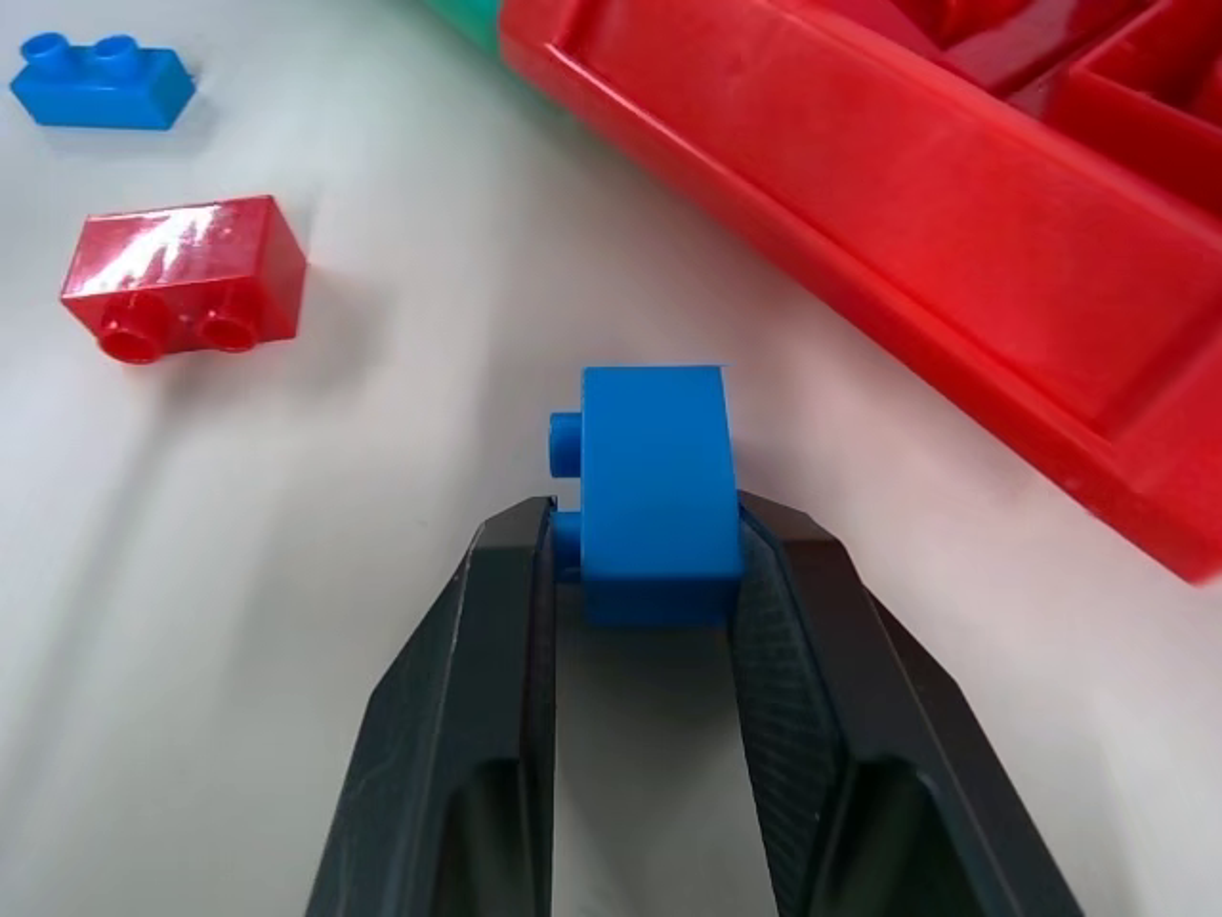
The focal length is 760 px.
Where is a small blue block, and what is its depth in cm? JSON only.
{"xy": [657, 495], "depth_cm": 8.6}
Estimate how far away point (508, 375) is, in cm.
12.8
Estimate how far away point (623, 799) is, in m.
0.090
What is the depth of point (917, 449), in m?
0.119
